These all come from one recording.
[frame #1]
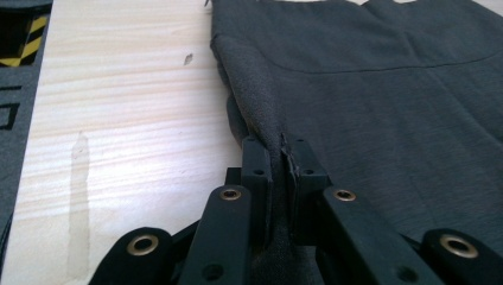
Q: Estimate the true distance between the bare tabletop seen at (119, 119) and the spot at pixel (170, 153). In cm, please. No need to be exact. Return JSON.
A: {"answer_cm": 5}
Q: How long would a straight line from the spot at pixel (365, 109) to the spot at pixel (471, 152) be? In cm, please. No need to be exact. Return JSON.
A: {"answer_cm": 9}
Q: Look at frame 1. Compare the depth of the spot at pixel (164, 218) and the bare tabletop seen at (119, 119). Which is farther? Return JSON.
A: {"answer": "bare tabletop seen at (119, 119)"}
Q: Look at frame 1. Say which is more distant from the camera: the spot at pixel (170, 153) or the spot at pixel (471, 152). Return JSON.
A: {"answer": "spot at pixel (471, 152)"}
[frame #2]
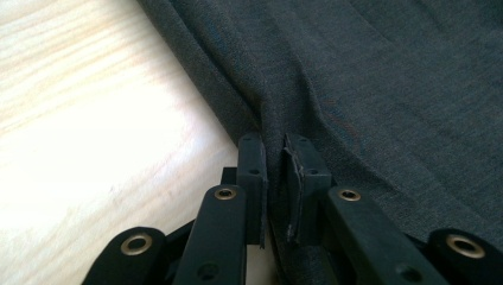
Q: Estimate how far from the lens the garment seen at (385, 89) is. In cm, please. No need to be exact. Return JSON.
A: {"answer_cm": 17}
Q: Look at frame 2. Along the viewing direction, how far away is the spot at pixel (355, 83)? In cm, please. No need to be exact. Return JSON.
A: {"answer_cm": 17}
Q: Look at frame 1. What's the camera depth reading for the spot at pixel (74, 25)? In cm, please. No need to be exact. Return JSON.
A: {"answer_cm": 23}
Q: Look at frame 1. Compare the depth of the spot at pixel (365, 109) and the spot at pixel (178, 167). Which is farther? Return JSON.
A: {"answer": "spot at pixel (365, 109)"}
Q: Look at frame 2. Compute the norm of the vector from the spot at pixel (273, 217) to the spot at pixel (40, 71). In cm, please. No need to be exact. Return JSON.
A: {"answer_cm": 13}
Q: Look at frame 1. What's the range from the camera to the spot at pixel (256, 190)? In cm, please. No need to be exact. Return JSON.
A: {"answer_cm": 8}
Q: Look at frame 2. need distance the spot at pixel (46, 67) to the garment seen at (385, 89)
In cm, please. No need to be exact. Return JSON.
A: {"answer_cm": 20}
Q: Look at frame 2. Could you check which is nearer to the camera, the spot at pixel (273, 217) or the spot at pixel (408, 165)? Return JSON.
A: {"answer": "spot at pixel (273, 217)"}
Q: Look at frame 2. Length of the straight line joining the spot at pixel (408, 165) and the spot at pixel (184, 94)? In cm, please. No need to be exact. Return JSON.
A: {"answer_cm": 13}
